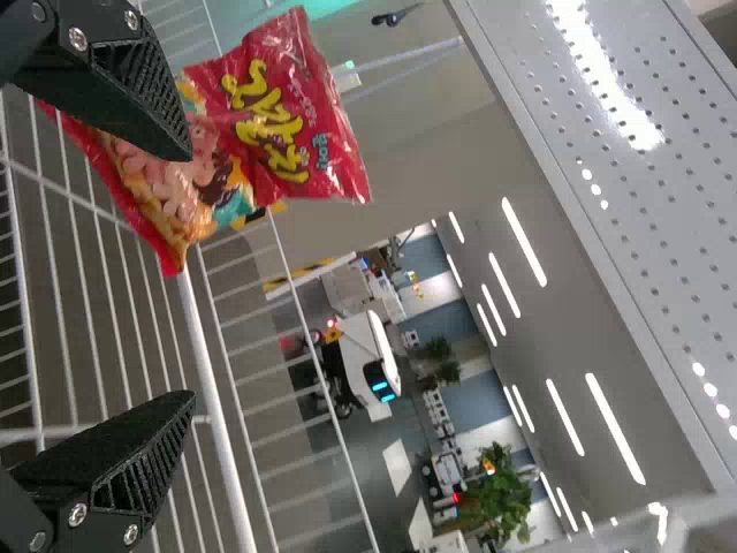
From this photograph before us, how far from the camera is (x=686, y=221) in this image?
0.37 metres

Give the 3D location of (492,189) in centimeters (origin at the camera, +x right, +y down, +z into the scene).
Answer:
(57.6, -41.0, 220.5)

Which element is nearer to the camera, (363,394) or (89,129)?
(89,129)

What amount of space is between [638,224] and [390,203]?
1.61 metres

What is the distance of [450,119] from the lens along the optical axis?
1.56 meters

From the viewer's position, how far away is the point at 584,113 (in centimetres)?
40.6

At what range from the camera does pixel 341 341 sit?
404.9 centimetres

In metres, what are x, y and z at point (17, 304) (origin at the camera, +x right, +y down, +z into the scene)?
(-0.370, 0.032, 0.468)

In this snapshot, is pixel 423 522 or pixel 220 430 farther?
pixel 423 522

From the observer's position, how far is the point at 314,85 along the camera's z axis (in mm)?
380

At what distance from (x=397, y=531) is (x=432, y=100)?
15.895 ft

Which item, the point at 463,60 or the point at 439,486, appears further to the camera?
the point at 439,486

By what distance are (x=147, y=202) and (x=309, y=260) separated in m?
1.89

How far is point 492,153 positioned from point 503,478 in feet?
25.18

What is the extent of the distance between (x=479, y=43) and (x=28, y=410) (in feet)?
1.84

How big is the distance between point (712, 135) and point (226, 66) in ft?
1.37

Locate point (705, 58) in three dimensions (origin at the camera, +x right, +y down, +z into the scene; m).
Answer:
(0.300, -0.195, 0.407)

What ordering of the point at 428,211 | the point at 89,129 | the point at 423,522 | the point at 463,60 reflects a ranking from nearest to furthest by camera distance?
the point at 89,129, the point at 463,60, the point at 428,211, the point at 423,522

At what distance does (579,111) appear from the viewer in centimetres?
40.8

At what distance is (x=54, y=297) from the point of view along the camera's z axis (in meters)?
0.52

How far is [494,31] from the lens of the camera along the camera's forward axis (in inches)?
17.42

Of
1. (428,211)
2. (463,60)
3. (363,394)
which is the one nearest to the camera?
(463,60)

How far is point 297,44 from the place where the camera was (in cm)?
38.7
